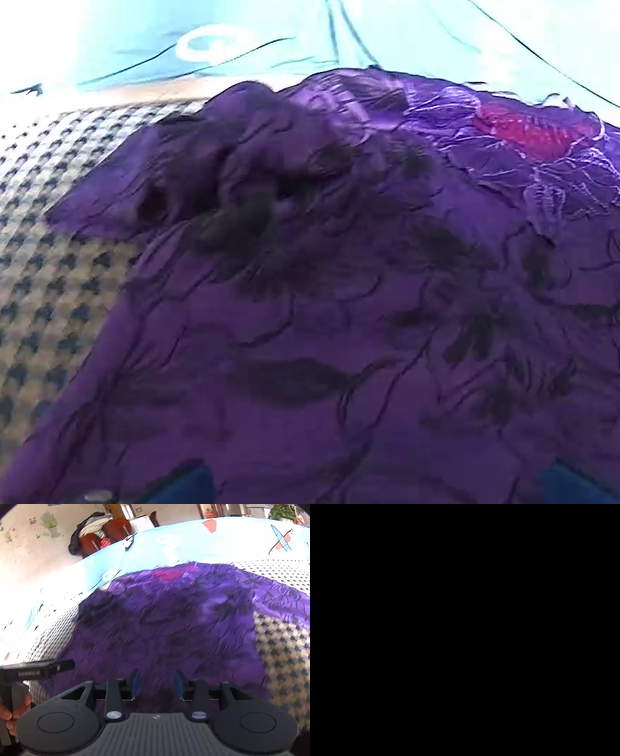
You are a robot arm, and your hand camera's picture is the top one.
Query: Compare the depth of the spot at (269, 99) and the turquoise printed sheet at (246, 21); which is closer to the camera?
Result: spot at (269, 99)
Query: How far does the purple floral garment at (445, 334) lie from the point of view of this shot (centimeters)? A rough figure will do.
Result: 25
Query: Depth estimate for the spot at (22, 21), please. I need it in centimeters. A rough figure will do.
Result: 47
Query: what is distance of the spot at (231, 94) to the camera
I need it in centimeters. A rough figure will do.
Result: 34
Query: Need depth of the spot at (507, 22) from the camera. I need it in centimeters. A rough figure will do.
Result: 48
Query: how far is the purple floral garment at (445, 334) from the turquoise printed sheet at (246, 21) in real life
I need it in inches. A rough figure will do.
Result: 15
